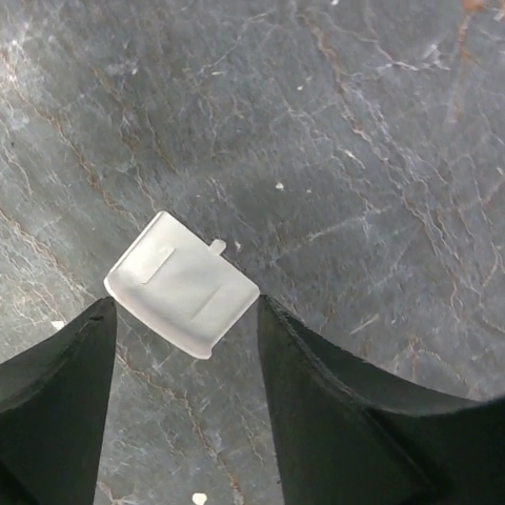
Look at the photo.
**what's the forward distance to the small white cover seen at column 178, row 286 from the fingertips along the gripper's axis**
1.6 cm.

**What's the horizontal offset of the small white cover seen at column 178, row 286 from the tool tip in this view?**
For the small white cover seen at column 178, row 286: 0.3 cm left.

